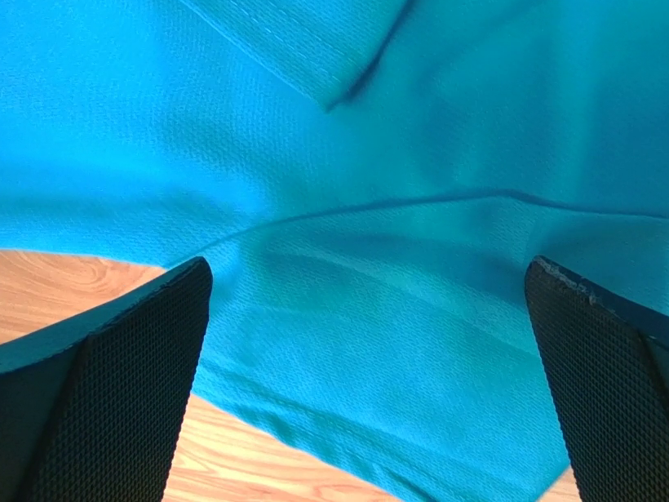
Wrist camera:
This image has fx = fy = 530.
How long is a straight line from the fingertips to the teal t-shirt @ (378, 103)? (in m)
0.047 metres
